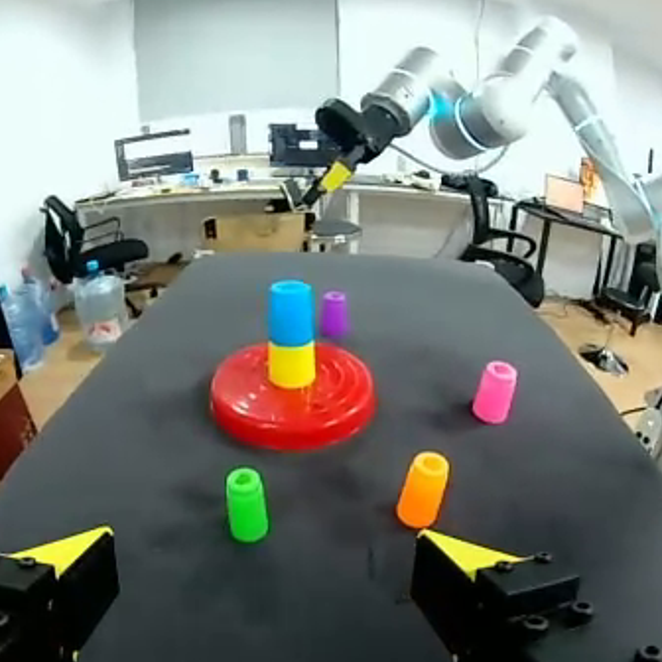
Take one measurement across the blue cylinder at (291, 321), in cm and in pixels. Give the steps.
Physical size ≈ 6.5 cm
Edges: (291, 280), (291, 347)
Size in the image = 347 − 280 = 67 px
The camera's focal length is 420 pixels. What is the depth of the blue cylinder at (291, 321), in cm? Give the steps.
Depth = focal length × physical size ÷ size in the image = 420 × 6.5 ÷ 67 = 40.7 cm
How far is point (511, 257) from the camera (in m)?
1.32
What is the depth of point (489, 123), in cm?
46.8
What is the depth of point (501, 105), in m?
0.44
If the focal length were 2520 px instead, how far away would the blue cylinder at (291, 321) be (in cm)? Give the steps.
Depth = focal length × physical size ÷ size in the image = 2520 × 6.5 ÷ 67 = 244.5 cm
